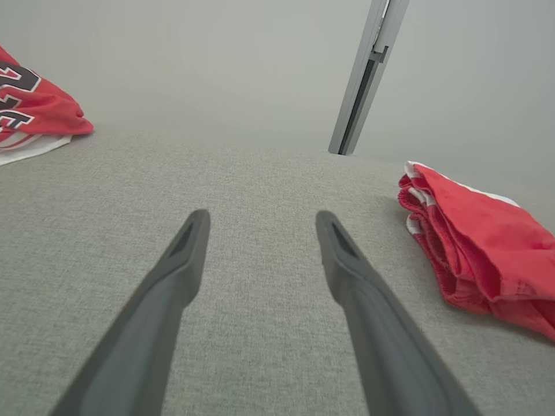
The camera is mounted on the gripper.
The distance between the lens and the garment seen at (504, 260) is 7.3in.
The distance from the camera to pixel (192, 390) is 5.8in.
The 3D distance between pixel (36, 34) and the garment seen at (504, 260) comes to 34.3in.
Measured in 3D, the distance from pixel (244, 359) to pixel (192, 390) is 1.2in.
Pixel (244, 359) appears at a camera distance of 6.4in.
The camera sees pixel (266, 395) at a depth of 5.9in.
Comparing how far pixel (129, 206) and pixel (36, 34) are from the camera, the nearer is pixel (129, 206).
